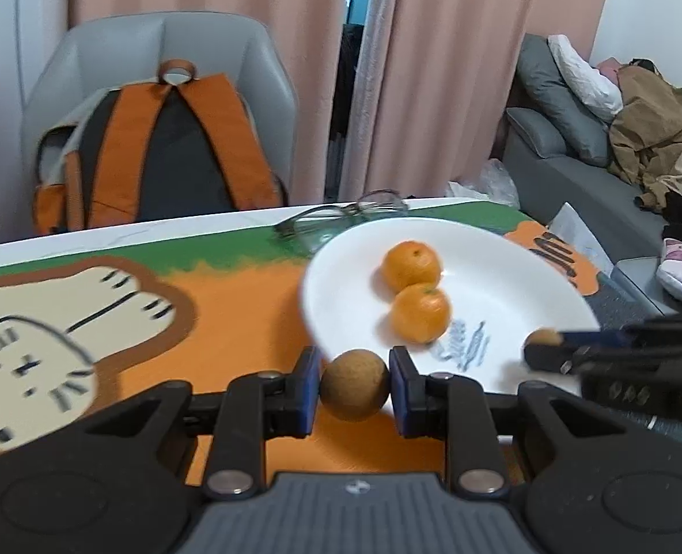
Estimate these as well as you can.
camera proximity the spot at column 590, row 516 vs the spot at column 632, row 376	the spot at column 590, row 516
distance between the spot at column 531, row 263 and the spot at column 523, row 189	169.5 cm
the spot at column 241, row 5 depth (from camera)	112.7 cm
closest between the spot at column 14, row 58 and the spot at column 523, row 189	the spot at column 14, row 58
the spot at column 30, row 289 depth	26.9 cm
